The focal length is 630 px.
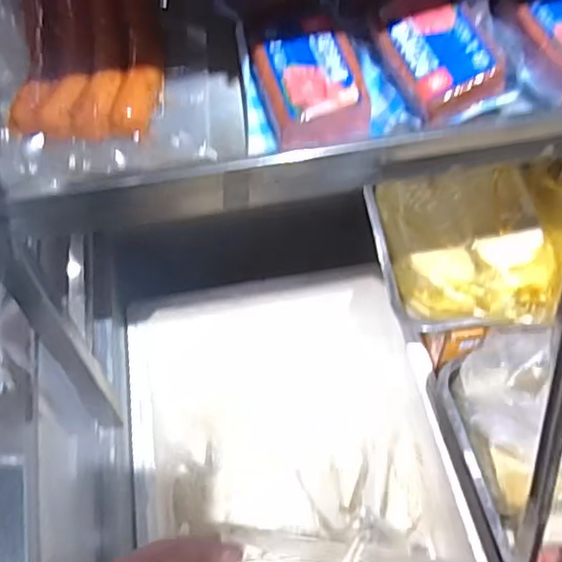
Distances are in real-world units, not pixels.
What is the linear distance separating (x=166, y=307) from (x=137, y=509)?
293 millimetres

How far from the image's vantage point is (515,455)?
699 millimetres

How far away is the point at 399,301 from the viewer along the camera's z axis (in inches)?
31.49

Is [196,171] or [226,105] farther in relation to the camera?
[226,105]

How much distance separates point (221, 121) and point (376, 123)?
118 millimetres

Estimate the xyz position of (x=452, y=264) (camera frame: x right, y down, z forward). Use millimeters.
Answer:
(211, -20, 776)

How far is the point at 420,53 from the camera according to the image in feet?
1.500

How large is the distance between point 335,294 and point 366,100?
56.5 centimetres

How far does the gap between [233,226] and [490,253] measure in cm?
38.1

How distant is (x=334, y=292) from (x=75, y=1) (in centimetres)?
60.5

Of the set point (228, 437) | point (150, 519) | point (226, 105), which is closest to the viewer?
point (226, 105)

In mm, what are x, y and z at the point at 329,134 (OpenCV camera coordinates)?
(34, -105, 451)

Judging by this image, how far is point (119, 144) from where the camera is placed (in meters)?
0.465

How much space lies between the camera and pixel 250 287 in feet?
3.205

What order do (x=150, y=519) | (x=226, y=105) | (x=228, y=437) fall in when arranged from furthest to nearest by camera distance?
1. (x=228, y=437)
2. (x=150, y=519)
3. (x=226, y=105)

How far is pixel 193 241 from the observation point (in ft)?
3.039

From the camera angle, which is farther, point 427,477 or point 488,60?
point 427,477

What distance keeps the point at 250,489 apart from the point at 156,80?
2.019 ft

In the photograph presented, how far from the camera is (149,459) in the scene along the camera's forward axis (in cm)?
80.9

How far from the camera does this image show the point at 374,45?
1.557 feet

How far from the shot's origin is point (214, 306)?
3.161ft

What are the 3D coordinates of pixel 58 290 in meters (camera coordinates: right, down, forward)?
(-0.233, 0.010, 0.659)

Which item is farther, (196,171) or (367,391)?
(367,391)
